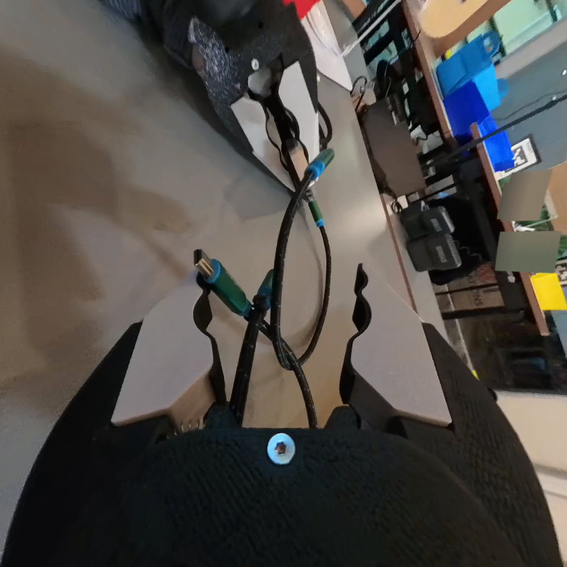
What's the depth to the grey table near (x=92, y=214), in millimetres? 155
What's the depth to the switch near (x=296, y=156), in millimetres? 225
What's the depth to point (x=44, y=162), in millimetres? 145
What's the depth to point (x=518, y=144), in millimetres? 1907
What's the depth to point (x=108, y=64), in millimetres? 184
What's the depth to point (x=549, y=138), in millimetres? 2631
